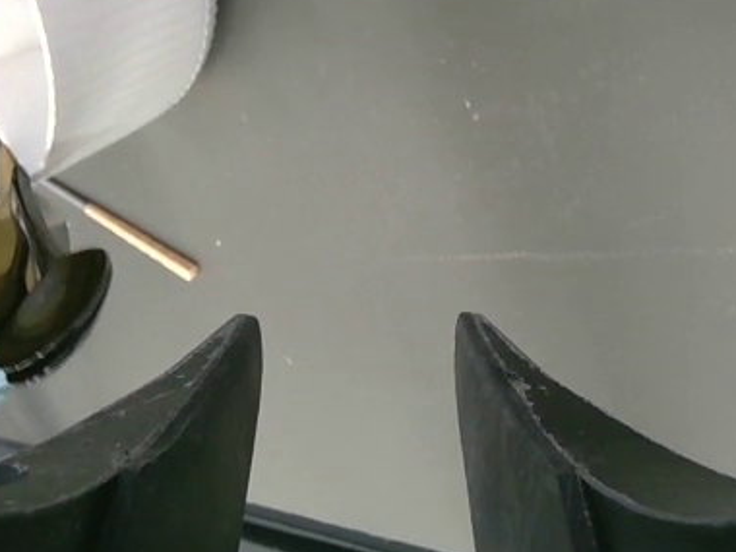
Compute the depth of the spot at (580, 270) in camera coordinates. Give it in millimeters. Digits only.
271

In terms of distance from the camera, by what margin does the spot at (727, 204) exceed the spot at (117, 541)? Give it in millimeters. Digits only.
165

farther from camera: the spot at (467, 206) or the spot at (725, 51)?
spot at (467, 206)

Along the viewing direction, how far away is the spot at (490, 504)? Give it in millimeters. Digits only.
108

From this vantage point, how far off is the spot at (47, 243)? Give it in millimeters. Digits only.
237

